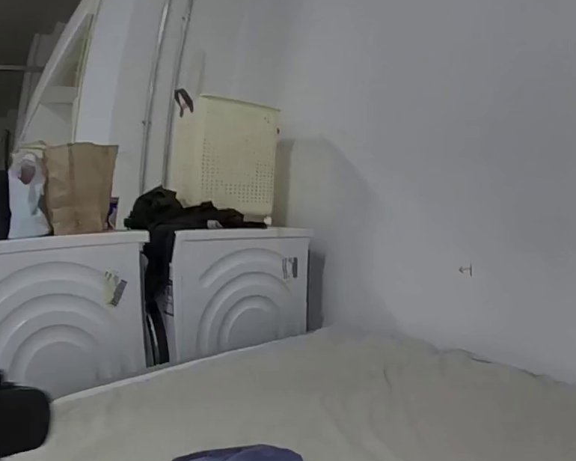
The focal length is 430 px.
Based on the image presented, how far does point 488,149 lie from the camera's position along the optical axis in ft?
3.935

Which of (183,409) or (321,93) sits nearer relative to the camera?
(183,409)

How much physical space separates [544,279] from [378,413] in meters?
0.663

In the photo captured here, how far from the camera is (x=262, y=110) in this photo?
1717 mm

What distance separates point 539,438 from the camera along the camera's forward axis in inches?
23.64

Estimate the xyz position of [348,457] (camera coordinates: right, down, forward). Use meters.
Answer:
(0.083, 0.349, 0.589)

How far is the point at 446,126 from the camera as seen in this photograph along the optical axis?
1.318 m

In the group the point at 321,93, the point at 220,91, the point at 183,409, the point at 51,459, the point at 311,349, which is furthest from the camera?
the point at 220,91

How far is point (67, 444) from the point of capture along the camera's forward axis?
2.105 feet

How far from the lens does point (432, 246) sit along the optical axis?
1.337 metres

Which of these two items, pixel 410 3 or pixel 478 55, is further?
pixel 410 3

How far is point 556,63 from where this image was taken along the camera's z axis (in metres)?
1.037

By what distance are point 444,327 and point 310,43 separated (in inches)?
53.74

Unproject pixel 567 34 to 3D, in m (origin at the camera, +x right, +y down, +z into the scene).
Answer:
(0.761, -0.637, 1.007)

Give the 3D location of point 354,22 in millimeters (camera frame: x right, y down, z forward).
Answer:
(222, -875, 1656)

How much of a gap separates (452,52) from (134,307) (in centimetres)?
126.7

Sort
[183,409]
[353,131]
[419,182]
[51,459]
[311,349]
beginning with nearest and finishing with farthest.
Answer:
[51,459] < [183,409] < [311,349] < [419,182] < [353,131]

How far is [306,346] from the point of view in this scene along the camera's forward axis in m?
1.192

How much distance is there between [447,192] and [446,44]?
529mm

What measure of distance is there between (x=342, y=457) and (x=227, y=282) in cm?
83.7

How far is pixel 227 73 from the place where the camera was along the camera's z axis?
2.307m

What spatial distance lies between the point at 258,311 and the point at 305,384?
570mm
